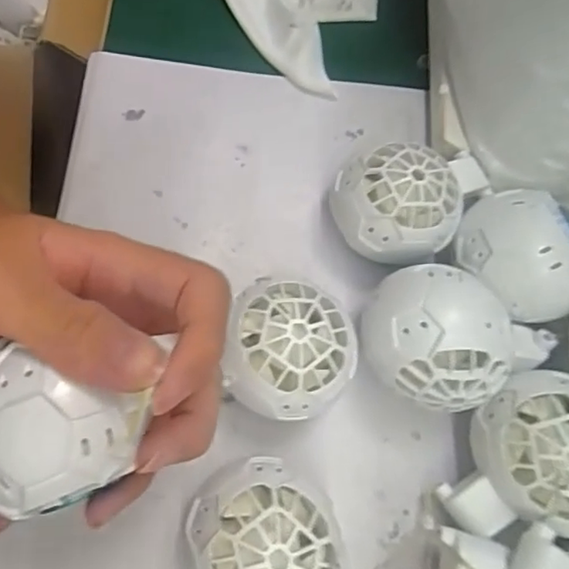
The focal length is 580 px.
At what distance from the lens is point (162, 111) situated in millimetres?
332

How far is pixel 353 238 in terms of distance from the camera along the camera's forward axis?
1.003 feet

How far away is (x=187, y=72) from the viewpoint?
341 millimetres

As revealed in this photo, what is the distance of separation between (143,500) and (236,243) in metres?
0.132

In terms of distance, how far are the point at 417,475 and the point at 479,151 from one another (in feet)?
0.546

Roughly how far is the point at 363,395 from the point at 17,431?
183 mm

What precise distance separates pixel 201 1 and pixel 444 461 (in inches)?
11.88

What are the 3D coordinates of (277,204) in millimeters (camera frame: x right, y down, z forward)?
(-5, -47, 334)

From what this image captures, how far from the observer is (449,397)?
0.275m

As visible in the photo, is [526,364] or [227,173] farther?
[227,173]

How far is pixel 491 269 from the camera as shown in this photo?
295 millimetres

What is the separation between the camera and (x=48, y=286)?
0.579 feet

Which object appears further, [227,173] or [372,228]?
[227,173]

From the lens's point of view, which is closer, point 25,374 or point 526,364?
point 25,374

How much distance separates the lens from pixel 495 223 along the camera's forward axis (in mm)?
299

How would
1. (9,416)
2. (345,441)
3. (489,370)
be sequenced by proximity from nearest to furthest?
(9,416), (489,370), (345,441)

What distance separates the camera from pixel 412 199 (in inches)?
11.28

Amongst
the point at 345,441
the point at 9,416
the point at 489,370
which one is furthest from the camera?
the point at 345,441

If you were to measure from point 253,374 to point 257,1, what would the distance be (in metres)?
0.245

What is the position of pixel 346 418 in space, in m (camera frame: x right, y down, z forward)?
(0.027, 0.061, 0.310)

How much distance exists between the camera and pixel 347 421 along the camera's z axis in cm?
31.0

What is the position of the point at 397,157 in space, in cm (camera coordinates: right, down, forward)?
(5.4, -6.4, 29.1)
